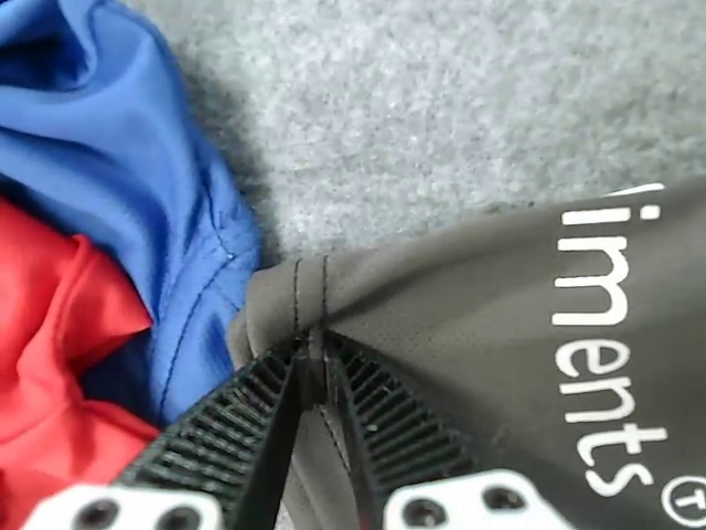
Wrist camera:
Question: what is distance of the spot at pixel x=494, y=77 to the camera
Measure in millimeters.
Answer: About 107 mm

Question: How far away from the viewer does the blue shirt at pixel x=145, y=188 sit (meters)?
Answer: About 0.118 m

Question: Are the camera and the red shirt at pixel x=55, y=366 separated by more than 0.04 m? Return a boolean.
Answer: True

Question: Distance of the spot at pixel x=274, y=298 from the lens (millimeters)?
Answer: About 113 mm

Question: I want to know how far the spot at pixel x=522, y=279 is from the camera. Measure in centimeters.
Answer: About 10.7 cm

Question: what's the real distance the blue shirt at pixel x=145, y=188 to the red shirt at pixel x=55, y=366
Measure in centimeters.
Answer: About 4.3 cm

